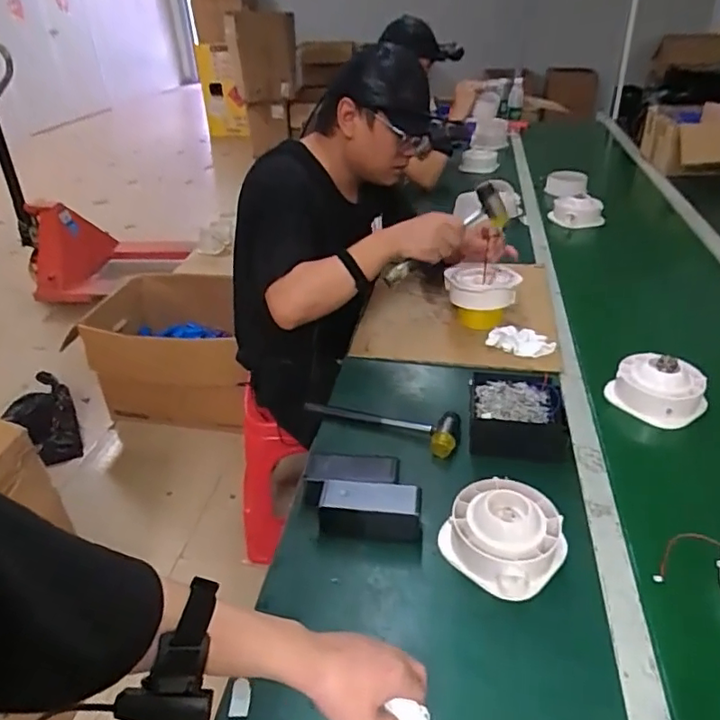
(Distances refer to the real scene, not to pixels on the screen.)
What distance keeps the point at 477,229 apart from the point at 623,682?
0.753m

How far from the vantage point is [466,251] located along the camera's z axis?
3.725 ft

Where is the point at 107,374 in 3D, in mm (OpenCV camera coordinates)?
(-824, 49, 1856)

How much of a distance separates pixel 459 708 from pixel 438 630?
0.082 m

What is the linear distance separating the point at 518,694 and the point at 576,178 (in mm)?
1495

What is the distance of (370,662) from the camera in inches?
18.41

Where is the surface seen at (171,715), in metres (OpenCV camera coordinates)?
(-0.142, 0.267, 0.428)

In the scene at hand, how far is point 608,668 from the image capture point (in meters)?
0.586

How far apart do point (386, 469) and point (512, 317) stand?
1.758ft

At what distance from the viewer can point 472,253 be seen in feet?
3.727

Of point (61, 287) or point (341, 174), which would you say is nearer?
point (341, 174)

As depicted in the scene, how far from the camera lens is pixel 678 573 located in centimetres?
71.1

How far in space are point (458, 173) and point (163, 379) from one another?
122.8 centimetres

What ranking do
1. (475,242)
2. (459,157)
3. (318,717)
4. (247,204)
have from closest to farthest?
1. (318,717)
2. (475,242)
3. (247,204)
4. (459,157)

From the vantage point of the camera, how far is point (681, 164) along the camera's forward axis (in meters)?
1.771

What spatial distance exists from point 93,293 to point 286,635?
2415mm

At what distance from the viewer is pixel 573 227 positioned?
1.540 m

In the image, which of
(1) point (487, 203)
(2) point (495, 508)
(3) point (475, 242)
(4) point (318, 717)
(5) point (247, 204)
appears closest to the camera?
(4) point (318, 717)

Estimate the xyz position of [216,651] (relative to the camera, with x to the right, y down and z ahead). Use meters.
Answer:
(-0.109, 0.222, 0.432)

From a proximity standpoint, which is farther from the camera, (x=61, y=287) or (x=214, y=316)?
(x=61, y=287)

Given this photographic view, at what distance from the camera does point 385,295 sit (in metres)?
1.192

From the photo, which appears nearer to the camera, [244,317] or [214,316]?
[244,317]

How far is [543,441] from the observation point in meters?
0.812
